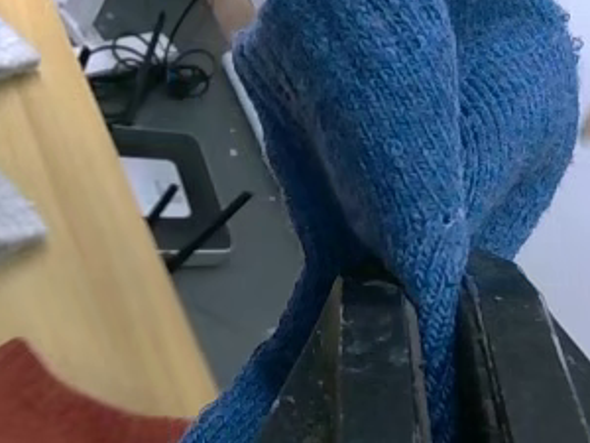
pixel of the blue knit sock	(404,148)
